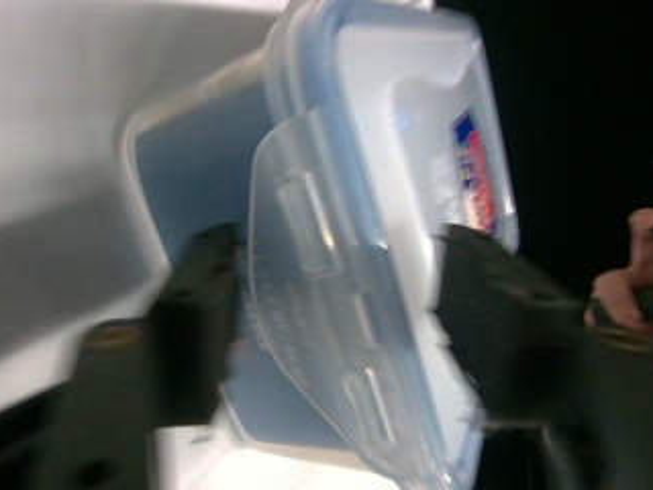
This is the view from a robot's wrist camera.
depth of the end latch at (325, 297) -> 3.5 in
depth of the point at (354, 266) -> 3.3 in
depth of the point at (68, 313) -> 3.9 in
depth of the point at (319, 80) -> 2.9 in
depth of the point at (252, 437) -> 5.3 in
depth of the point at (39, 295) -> 3.7 in
